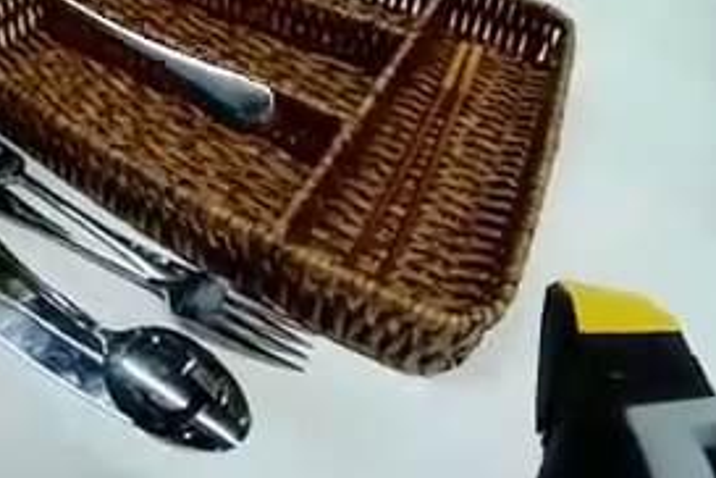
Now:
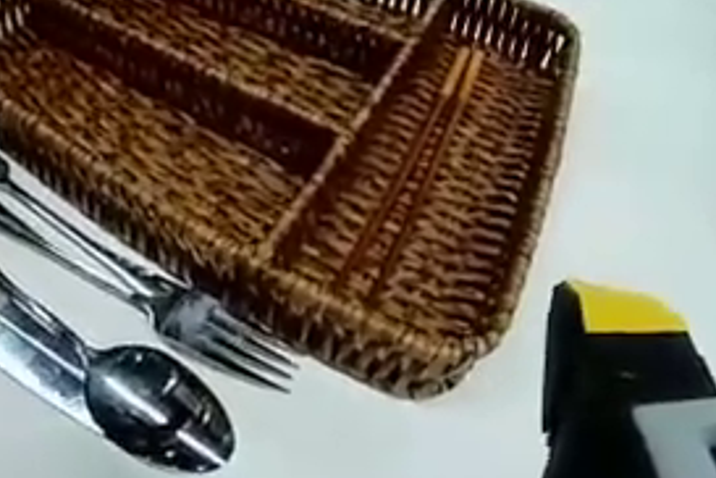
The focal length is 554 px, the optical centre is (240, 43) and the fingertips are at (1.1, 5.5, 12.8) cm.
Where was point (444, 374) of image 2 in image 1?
[453, 346]
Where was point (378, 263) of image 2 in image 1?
[386, 246]
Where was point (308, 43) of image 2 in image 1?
[312, 40]
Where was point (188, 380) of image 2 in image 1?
[206, 361]
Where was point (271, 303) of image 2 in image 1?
[284, 281]
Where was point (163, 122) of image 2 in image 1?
[174, 116]
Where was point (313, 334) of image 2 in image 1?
[325, 312]
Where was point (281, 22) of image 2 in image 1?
[286, 21]
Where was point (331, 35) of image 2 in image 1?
[335, 32]
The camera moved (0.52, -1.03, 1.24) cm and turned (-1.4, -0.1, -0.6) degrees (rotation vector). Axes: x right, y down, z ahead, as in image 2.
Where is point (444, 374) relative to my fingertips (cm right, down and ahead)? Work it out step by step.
Same point in image 1: (453, 346)
Lens distortion: too large to triangulate
Estimated depth: about 16.8 cm
Right of the camera: about 7.5 cm
Down from the camera: about 12.2 cm
Offset = (right, down, depth) - fingertips = (7.5, 12.2, 16.8) - (1.1, 5.5, 12.8) = (6.4, 6.7, 4.0) cm
Between the fingers? no
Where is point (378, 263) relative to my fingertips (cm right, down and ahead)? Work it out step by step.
Same point in image 1: (386, 246)
Lens distortion: too large to triangulate
Estimated depth: about 23.9 cm
Right of the camera: about 6.5 cm
Down from the camera: about 10.3 cm
Offset = (right, down, depth) - fingertips = (6.5, 10.3, 23.9) - (1.1, 5.5, 12.8) = (5.4, 4.8, 11.1) cm
Between the fingers? no
